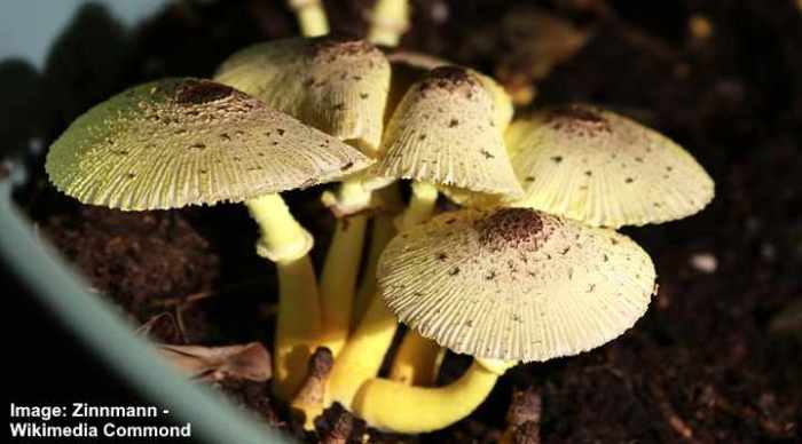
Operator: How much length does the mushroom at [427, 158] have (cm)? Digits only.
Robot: 5.2
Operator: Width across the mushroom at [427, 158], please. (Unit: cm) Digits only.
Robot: 2.2
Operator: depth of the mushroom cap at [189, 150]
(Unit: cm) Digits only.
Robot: 19.7
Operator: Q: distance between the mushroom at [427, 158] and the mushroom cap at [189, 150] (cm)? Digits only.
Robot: 3.5
